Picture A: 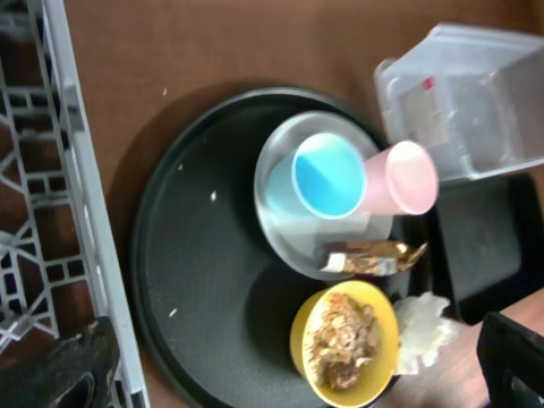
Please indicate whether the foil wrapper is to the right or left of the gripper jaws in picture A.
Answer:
right
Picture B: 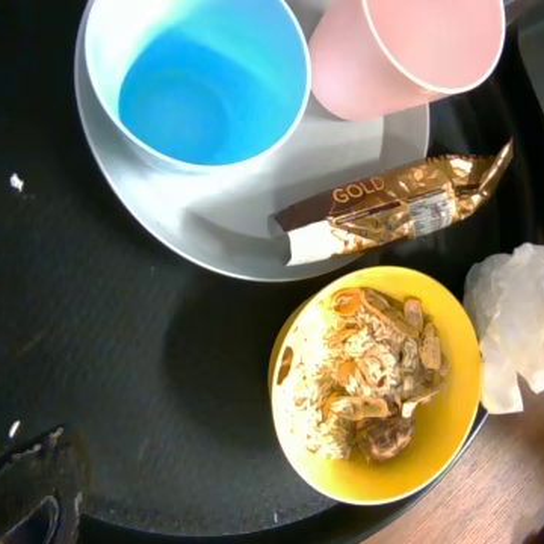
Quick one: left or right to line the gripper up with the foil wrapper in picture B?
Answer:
right
